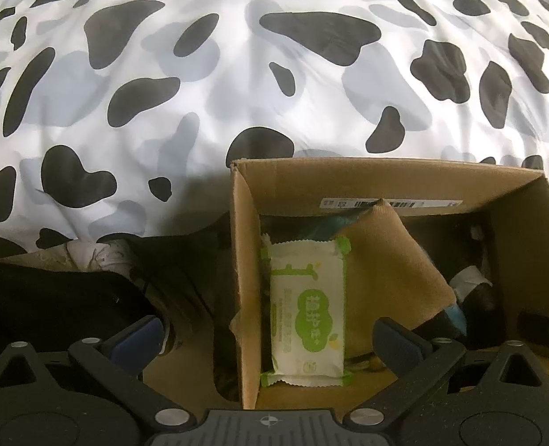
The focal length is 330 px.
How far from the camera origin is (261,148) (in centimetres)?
24.0

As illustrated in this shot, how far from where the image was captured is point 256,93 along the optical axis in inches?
9.29

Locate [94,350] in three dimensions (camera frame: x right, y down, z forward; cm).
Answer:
(-5.3, 3.7, 8.1)

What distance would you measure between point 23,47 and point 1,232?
20.4 cm

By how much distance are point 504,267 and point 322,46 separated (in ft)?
0.862

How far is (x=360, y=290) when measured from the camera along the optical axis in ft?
0.738

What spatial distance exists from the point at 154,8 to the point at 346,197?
254 mm

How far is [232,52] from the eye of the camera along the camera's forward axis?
0.781 ft

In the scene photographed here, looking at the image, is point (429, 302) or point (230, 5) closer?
point (429, 302)

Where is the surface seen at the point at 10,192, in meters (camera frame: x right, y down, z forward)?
(-0.245, -0.033, 0.233)

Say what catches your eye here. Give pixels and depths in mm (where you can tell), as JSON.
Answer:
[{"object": "green-and-white wipes packet", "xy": [307, 312], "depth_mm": 217}, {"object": "brown cardboard box", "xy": [247, 259]}]

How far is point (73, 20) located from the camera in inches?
9.54

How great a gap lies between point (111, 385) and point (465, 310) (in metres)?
0.298

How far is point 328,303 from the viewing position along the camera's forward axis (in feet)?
0.715

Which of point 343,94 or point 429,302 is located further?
point 343,94

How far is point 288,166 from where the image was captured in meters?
0.205

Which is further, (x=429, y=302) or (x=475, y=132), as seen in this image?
(x=475, y=132)

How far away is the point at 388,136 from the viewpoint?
9.87 inches
